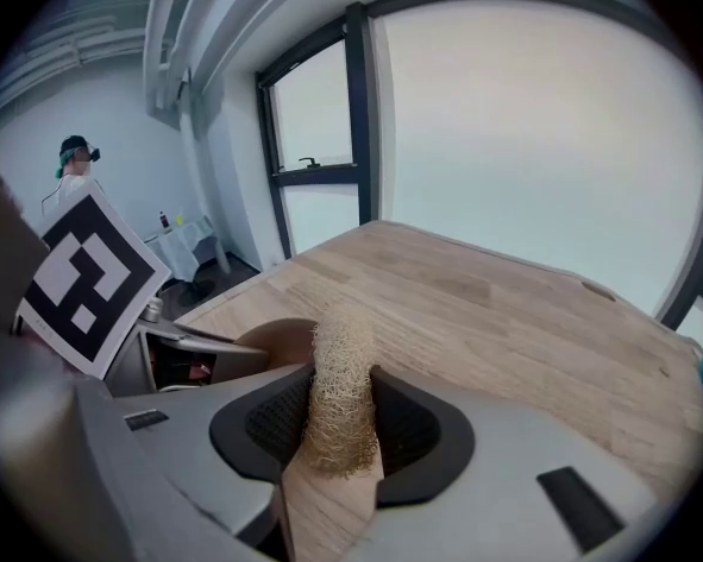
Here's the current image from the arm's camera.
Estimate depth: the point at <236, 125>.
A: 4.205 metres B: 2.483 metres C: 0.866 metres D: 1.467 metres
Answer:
C
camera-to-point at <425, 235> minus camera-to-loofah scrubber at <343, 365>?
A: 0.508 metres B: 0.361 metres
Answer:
B
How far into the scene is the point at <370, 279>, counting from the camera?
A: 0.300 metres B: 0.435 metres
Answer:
A
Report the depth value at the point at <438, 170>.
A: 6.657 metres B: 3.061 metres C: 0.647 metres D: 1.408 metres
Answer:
C
